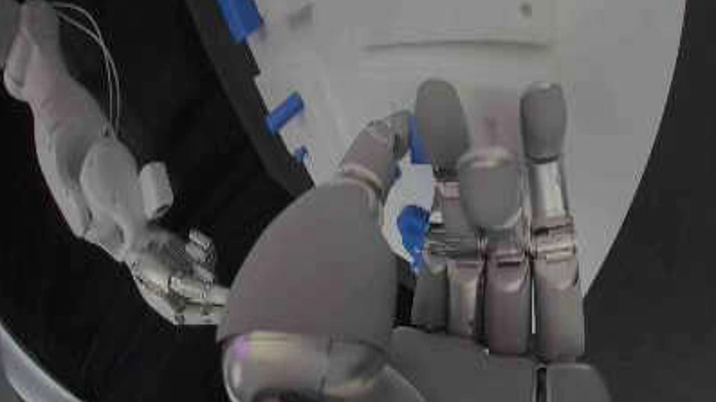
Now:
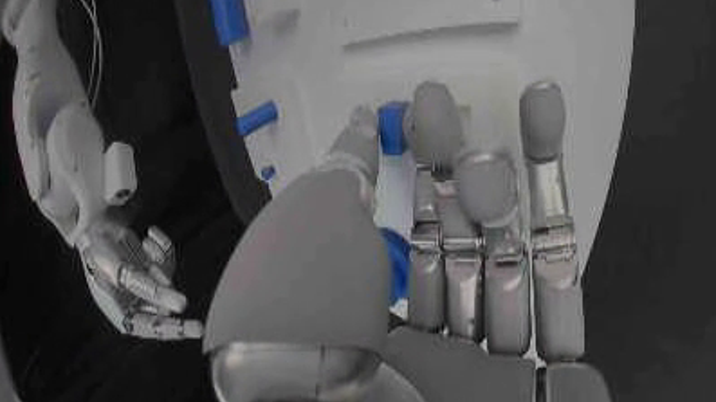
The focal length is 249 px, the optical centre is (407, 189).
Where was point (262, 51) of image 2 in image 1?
[280, 42]
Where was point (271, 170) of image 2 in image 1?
[306, 151]
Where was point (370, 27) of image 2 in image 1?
[390, 32]
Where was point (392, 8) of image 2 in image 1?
[411, 13]
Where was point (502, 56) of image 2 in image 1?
[532, 71]
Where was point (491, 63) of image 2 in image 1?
[520, 77]
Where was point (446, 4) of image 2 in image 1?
[470, 15]
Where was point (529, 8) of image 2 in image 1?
[563, 22]
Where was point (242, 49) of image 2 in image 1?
[260, 38]
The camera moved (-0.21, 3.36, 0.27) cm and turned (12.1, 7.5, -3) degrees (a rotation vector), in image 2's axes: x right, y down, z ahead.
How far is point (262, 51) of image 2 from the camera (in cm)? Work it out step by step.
In image 1: (280, 42)
Lens distortion: too large to triangulate
Depth ≈ 21.3 cm
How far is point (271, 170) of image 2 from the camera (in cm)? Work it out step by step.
In image 1: (306, 151)
Lens distortion: too large to triangulate
Depth ≈ 28.5 cm
